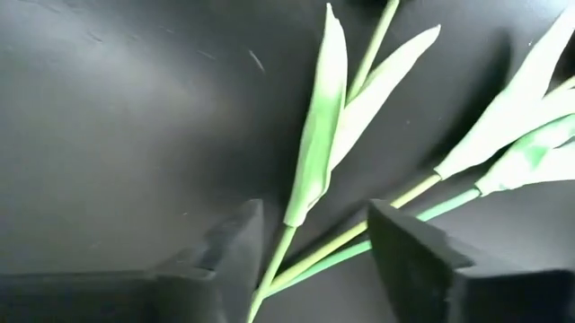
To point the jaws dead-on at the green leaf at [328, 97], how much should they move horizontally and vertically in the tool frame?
Right by 0.4 cm; up by 3.8 cm
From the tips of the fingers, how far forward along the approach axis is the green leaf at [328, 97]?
3.1 cm
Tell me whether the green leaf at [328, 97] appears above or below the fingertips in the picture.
Above
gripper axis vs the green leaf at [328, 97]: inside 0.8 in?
No
